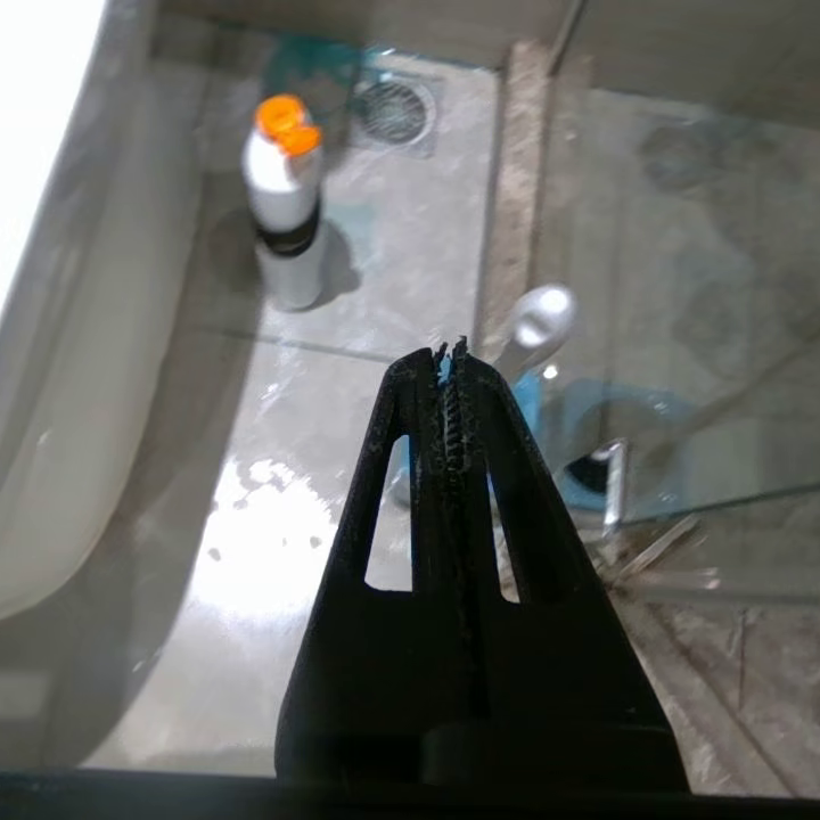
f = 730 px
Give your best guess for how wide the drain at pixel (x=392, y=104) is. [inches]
To grasp the drain at pixel (x=392, y=104), the gripper must open about 3.2 in.

